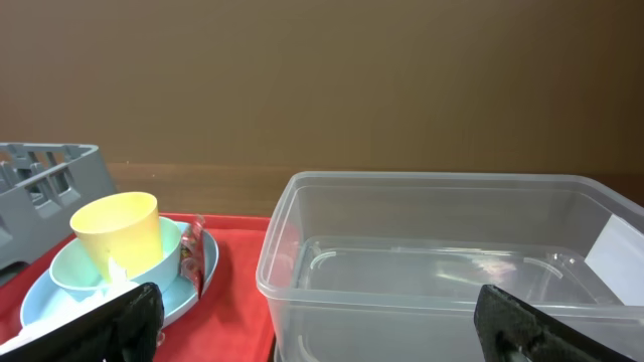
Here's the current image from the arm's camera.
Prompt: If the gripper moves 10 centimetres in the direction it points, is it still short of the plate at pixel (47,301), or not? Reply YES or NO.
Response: YES

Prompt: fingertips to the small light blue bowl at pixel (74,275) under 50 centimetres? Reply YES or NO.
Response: YES

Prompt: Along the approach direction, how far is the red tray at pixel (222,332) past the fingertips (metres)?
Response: 0.14 metres

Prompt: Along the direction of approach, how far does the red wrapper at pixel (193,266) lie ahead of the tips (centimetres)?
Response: 18 centimetres

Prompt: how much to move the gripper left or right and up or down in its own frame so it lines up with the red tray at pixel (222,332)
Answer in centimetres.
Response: 9 centimetres left, then 18 centimetres down

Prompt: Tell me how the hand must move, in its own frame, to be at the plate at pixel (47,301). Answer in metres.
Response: 0.26 metres left, then 0.17 metres down, then 0.16 metres forward

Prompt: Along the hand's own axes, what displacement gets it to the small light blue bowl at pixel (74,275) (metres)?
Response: 0.24 metres left, then 0.14 metres down, then 0.17 metres forward

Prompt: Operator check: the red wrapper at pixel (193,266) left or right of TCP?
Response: left

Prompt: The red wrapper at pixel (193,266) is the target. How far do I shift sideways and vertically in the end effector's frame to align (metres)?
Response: 0.12 metres left, then 0.13 metres down

